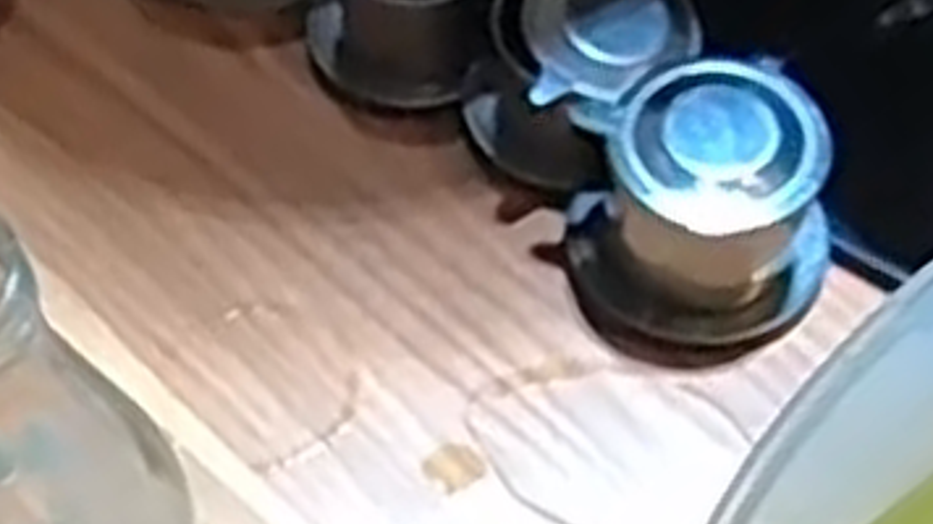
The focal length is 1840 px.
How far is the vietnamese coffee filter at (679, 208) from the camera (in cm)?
65.0
